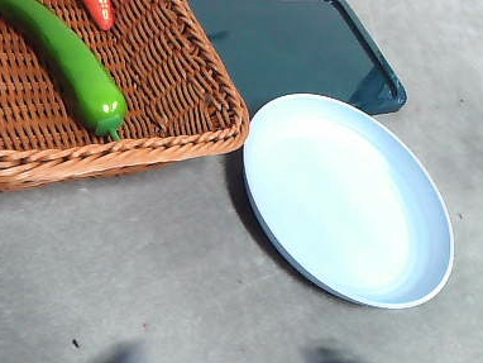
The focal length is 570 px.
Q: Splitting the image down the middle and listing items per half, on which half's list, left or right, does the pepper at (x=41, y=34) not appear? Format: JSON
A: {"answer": "right"}
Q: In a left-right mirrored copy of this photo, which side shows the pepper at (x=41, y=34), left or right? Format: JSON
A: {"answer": "right"}
